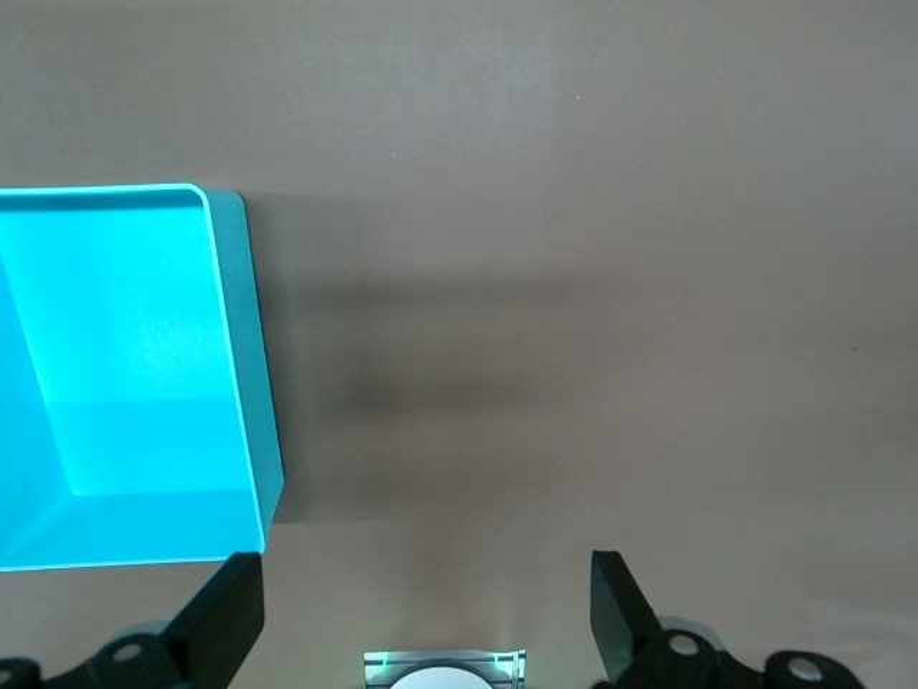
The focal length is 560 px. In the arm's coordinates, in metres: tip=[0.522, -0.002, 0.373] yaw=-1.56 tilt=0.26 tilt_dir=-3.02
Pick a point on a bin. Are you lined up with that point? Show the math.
Bin: at (258, 404)
Going straight down, the gripper lands at: (439, 277)
Error right in the image ≈ -0.168 m
Error up in the image ≈ -0.103 m
Image right, in the arm's axes = (cos(yaw), sin(yaw)) = (cos(-1.56), sin(-1.56)) = (0.011, -1.000)
Image up, in the arm's axes = (-sin(yaw), cos(yaw)) = (1.000, 0.011)
Move = error right · image right + error up · image up = -0.168 · (0.011, -1.000) + (-0.103) · (1.000, 0.011) = (-0.105, 0.167) m
Target = tip + move = (0.522, -0.002) + (-0.105, 0.167) = (0.417, 0.165) m
Length of the move = √((-0.105)² + 0.167²) = 0.197 m
Lined up (within 0.02 m)? 0.197 ≥ 0.02, so no
